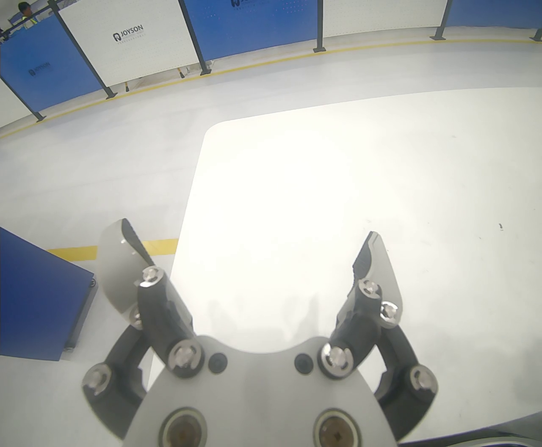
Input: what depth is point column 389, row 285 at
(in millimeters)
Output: about 87 mm
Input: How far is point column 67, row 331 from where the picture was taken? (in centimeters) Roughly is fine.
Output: about 83 cm
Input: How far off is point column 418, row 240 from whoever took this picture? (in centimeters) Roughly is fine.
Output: about 27 cm
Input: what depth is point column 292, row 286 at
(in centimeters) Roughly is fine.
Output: about 27 cm
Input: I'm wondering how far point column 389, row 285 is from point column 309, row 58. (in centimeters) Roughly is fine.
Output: about 314 cm
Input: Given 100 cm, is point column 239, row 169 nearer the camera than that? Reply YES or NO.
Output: YES
